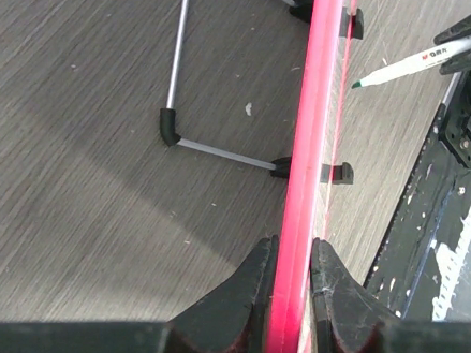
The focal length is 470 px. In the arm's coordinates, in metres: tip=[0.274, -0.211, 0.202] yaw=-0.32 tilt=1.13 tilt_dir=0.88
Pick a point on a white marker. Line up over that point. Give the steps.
White marker: at (435, 56)
Spot straight below the gripper: (113, 249)
Offset right in the image ≈ 0.135 m
Offset up in the image ≈ 0.114 m
Image right, in the arm's axes = (cos(yaw), sin(yaw)) = (cos(-0.32), sin(-0.32)) = (0.949, -0.315)
Image up, in the arm's axes = (-sin(yaw), cos(yaw)) = (0.315, 0.949)
Move = offset right × image right + offset up × image up = 0.135 × (0.949, -0.315) + 0.114 × (0.315, 0.949) = (0.164, 0.066) m
Goal = tip + move = (0.274, -0.211) + (0.164, 0.066) = (0.438, -0.145) m
Length of the move = √(0.164² + 0.066²) = 0.177 m
Lined up to begin with (within 0.02 m)? 0.177 ≥ 0.02, so no
